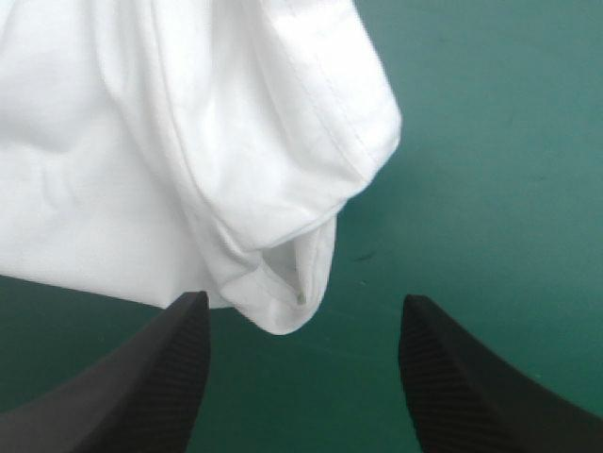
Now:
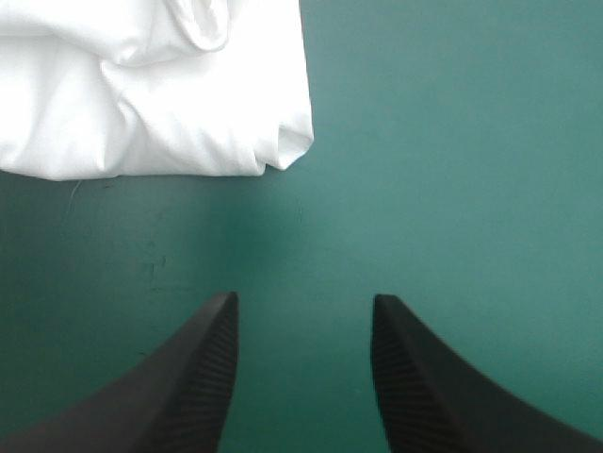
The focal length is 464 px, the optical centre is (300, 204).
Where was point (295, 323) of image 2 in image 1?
[461, 280]
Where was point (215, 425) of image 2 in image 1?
on the gripper
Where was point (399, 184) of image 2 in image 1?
out of view
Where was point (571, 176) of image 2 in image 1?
out of view
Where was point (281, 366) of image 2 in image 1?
hidden
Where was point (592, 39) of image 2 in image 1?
out of view
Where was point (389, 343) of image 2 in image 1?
on the gripper
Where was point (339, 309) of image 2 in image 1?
[530, 269]
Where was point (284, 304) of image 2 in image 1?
[449, 252]
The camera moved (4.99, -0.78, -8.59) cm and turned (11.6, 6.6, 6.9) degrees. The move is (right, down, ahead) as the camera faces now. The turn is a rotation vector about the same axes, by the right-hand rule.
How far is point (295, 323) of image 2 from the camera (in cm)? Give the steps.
Match in image 1: (461, 280)
Lens distortion: small
With the camera's turn undone = (461, 280) rotated by (-11.6, -6.6, -6.9) degrees = (423, 359)
Shift in x = 423 − 295 = 128 px
Pixels from centre = 423 − 300 = 123 px
Depth = (focal length × move right − pixels from centre × move ahead) ÷ shift = (464 × 4.99 − 123 × (-8.59)) ÷ 128 = (2315.36 − (-1056.57)) ÷ 128 = 3371.93 ÷ 128 = 26.3 cm
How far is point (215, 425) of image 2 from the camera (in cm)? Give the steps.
Match in image 1: it moves with the camera, so can't triangulate
Depth by eye ≈ 9.9 cm
